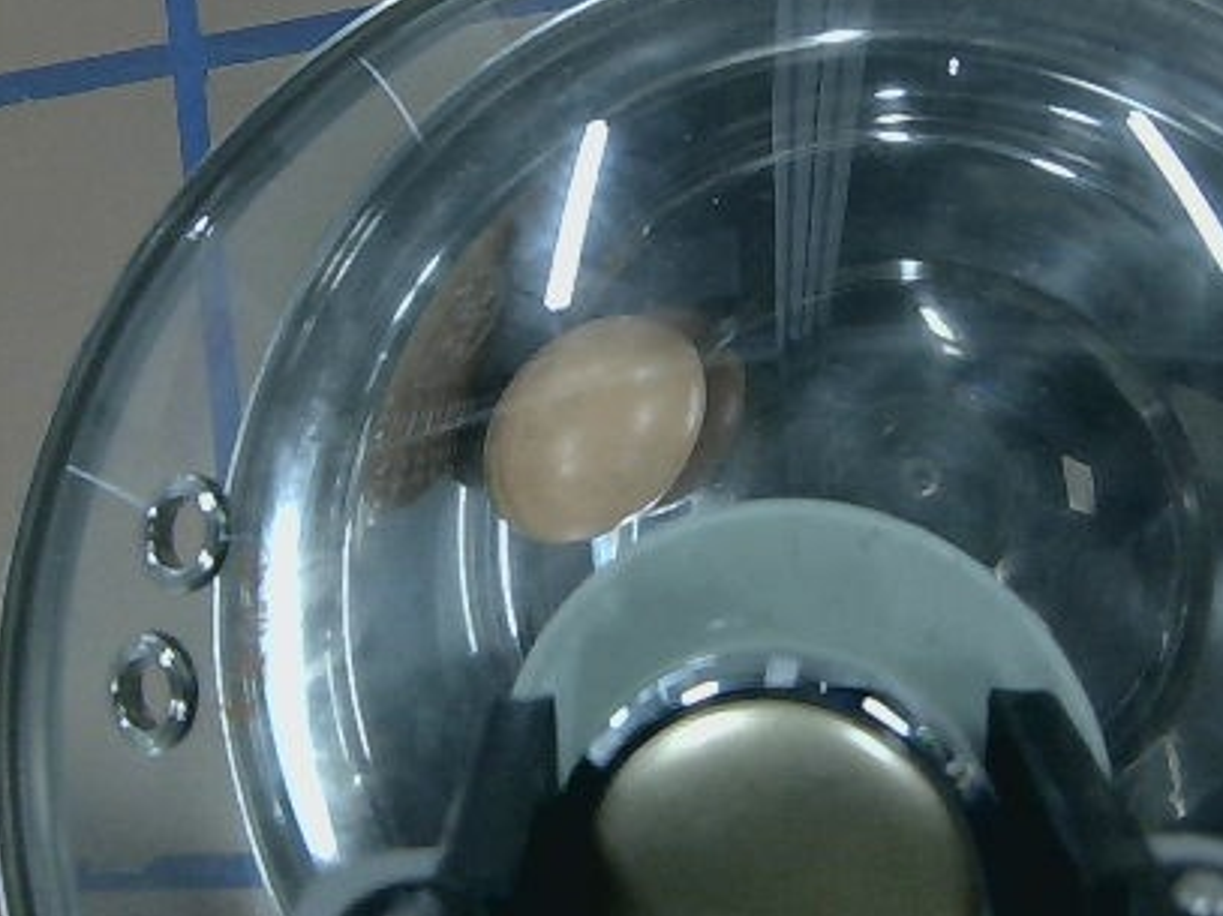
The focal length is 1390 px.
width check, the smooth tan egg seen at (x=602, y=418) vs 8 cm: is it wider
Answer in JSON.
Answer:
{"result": false}
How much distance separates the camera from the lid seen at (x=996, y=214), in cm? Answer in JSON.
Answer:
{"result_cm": 26.7}
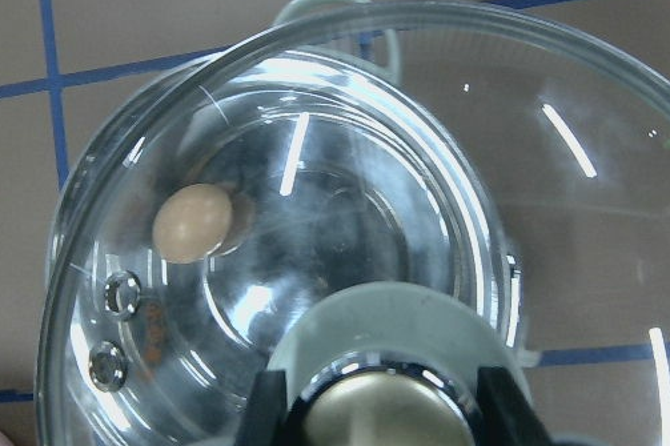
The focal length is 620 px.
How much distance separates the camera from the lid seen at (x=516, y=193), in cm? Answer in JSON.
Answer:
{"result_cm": 40.8}
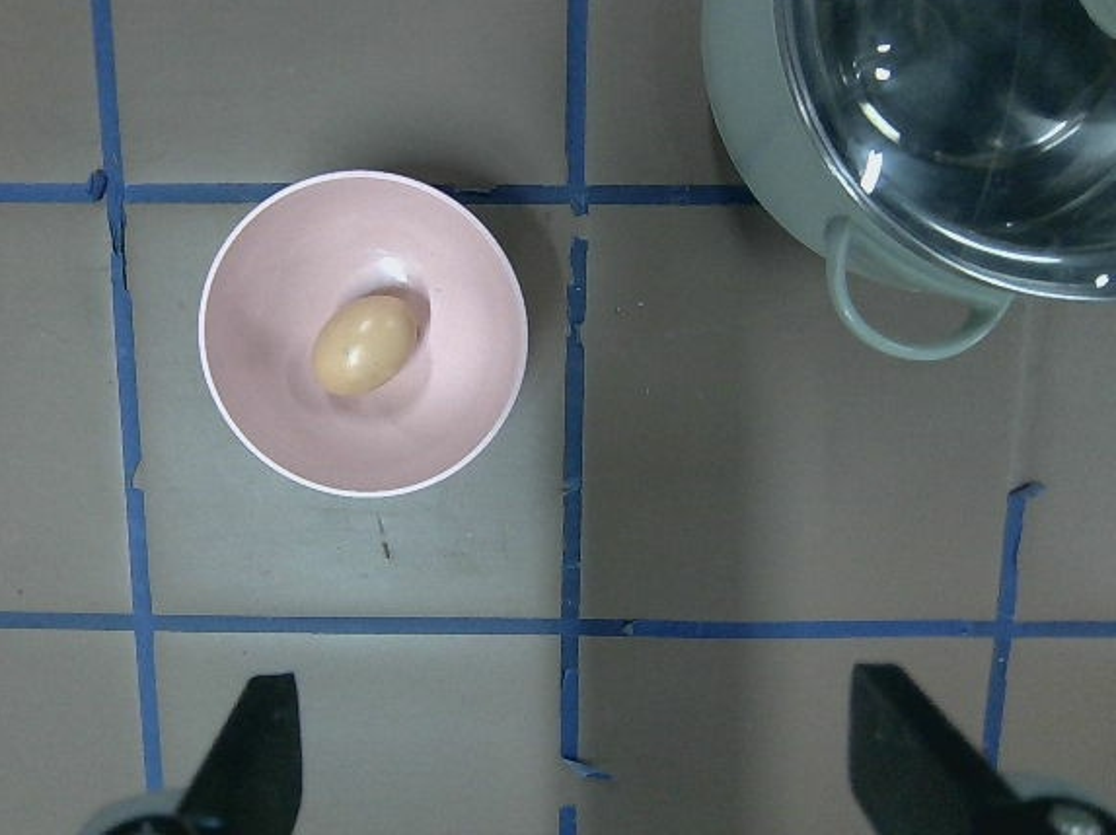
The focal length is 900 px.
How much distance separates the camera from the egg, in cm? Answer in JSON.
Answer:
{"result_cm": 42.1}
